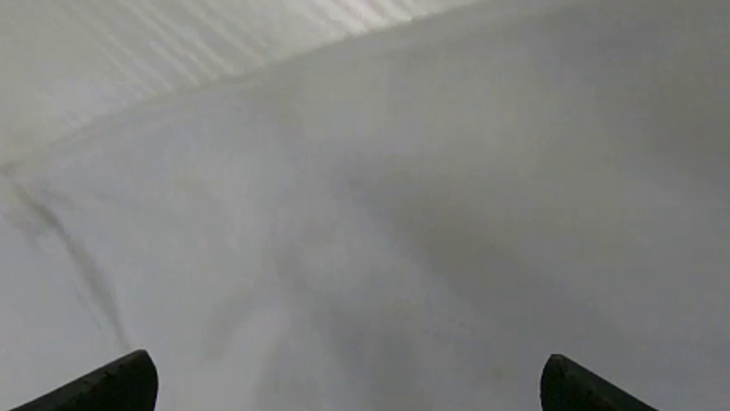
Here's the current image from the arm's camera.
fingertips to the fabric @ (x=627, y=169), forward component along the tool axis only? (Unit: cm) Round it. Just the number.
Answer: 7
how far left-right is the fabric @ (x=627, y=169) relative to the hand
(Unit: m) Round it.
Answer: right: 0.08
